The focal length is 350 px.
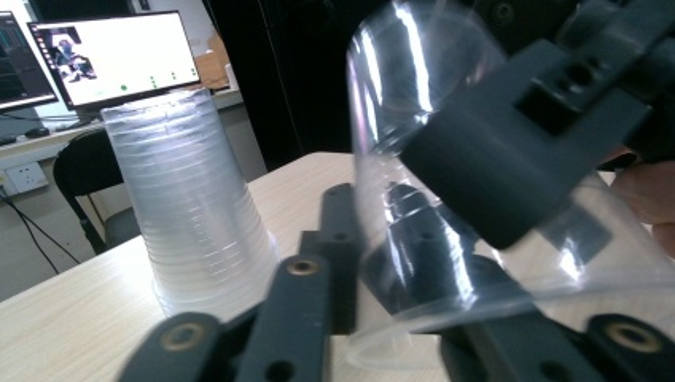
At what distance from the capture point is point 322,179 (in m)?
0.561

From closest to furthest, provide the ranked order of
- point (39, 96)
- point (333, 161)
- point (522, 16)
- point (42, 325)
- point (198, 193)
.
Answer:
point (522, 16) → point (198, 193) → point (42, 325) → point (333, 161) → point (39, 96)

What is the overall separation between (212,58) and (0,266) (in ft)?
3.989

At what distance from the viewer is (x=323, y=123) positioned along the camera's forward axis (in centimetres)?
135.0

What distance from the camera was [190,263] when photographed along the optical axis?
0.544 feet

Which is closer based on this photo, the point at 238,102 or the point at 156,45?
the point at 156,45

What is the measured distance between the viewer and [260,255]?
0.615ft

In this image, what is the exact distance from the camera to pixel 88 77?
4.508 feet

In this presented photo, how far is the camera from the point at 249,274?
0.592 feet

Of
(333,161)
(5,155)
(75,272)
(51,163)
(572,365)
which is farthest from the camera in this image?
(51,163)

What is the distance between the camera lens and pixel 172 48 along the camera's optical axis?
1.557m

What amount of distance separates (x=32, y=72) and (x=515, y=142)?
186.0 cm

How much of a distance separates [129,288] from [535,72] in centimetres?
41.7

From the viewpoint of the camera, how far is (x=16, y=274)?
4.074ft

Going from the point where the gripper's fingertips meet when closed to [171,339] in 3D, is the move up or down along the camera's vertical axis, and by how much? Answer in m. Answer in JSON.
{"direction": "down", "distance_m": 0.018}

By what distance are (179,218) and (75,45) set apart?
1.607m

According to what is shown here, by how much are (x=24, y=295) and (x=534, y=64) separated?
0.539 meters

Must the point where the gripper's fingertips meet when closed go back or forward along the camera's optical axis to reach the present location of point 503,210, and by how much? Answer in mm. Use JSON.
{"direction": "back", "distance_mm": 63}

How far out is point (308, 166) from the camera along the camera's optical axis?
0.638 metres

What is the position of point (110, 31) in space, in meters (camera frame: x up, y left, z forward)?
(0.651, 0.922, 1.390)

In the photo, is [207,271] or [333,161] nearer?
[207,271]

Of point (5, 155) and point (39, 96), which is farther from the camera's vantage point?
point (39, 96)

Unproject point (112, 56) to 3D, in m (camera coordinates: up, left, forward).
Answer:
(0.556, 0.929, 1.412)

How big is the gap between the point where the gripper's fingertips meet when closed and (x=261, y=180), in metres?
0.521

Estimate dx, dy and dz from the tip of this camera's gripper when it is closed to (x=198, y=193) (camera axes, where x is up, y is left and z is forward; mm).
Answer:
(6, 76, 50)

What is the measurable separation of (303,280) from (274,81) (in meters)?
1.375

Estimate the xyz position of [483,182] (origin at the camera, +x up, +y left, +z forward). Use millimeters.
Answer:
(1, -21, 51)
